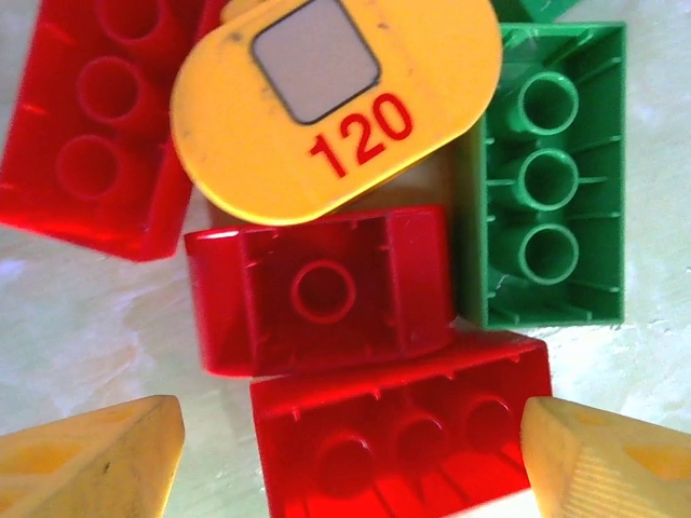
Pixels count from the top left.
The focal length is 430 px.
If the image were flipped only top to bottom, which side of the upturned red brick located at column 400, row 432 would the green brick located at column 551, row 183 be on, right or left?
right

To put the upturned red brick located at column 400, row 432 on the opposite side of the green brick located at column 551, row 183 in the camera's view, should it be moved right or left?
right

